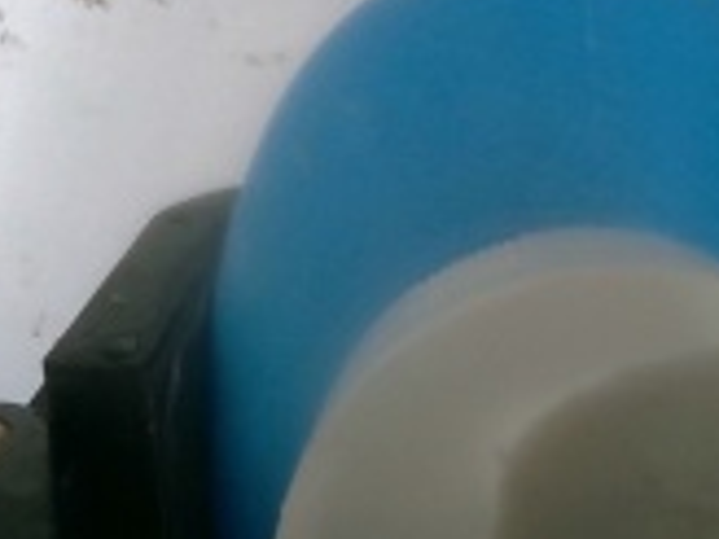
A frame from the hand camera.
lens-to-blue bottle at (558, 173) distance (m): 0.072
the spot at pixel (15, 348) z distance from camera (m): 0.404
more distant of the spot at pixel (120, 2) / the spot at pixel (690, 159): spot at pixel (120, 2)
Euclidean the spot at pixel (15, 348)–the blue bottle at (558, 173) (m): 0.369
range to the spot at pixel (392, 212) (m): 0.075
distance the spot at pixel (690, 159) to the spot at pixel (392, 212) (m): 0.024
